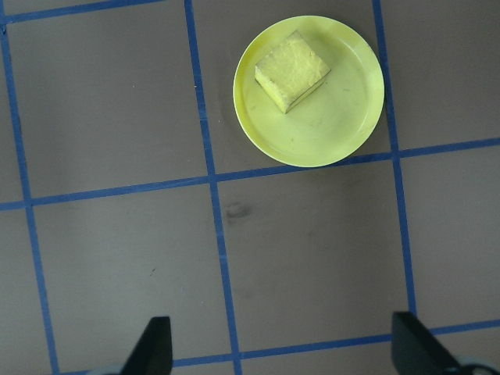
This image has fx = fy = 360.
Q1. What depth does the camera see the yellow plate at? Tell me briefly.
A1. The camera sees the yellow plate at a depth of 18.0 in.

Q2. Find the true width of the yellow plate. Tell me briefly.
A2. The width of the yellow plate is 7.3 in.

